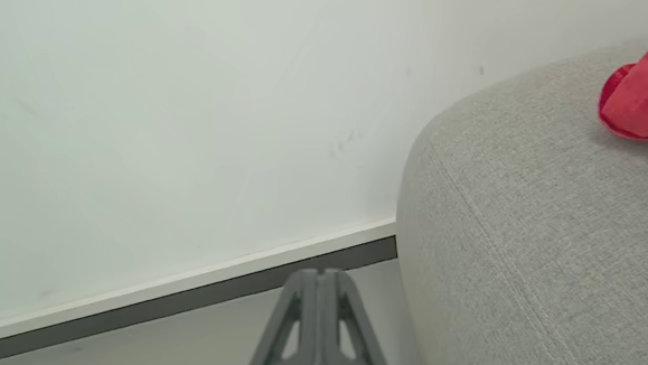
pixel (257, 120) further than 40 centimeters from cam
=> Yes.
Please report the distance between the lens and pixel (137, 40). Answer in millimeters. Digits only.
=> 663
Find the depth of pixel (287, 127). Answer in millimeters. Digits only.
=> 730
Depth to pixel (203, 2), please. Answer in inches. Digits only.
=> 25.6
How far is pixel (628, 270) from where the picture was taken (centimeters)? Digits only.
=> 25.0
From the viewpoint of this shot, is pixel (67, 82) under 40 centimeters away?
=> No.
